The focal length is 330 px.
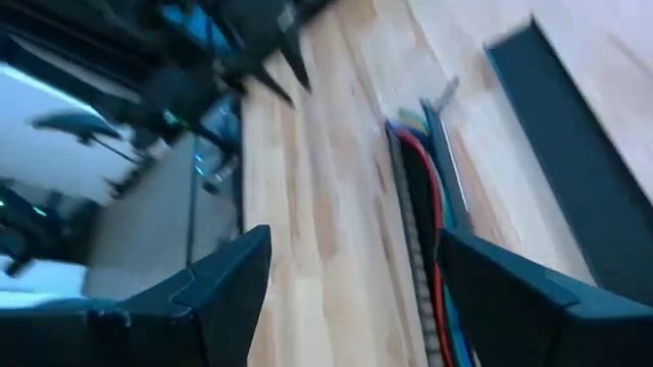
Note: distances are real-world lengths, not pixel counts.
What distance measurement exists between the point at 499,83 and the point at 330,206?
0.801 feet

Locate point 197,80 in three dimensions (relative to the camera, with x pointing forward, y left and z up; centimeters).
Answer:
(66.9, 26.4, 21.4)

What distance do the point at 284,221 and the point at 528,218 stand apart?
316mm

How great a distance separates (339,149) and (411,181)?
0.436 ft

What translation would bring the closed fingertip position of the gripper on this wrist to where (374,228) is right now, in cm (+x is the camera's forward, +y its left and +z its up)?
(27.5, -4.5, -3.2)

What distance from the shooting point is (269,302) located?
453 millimetres

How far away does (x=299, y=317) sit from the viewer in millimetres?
410

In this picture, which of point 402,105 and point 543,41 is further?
point 402,105

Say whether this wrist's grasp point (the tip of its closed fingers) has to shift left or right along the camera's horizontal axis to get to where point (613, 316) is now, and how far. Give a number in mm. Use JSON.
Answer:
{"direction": "right", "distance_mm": 35}

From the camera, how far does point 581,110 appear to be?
288mm

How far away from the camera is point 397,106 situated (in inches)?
16.85

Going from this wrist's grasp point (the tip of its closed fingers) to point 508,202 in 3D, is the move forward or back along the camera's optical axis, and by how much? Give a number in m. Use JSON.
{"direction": "forward", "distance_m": 0.191}

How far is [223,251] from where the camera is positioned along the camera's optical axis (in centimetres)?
8.3

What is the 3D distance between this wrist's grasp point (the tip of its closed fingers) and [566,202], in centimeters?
24.9

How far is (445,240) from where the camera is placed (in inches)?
4.01

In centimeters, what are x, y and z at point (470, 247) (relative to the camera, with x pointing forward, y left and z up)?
(8.7, -3.8, -1.6)

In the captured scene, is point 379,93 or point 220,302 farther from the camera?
point 379,93

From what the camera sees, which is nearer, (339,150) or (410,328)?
(410,328)

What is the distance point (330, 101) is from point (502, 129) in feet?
0.887

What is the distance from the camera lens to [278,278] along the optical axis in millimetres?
458

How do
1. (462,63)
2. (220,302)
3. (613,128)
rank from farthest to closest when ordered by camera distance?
(462,63), (613,128), (220,302)

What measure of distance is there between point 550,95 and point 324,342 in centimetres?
34.6

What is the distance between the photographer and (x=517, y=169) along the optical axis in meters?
0.305

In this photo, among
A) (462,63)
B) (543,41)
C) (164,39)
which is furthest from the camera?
(164,39)

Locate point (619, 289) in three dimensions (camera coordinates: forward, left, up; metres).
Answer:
(0.232, -0.208, -0.074)

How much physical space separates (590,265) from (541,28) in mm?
243

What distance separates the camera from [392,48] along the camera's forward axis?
472 mm
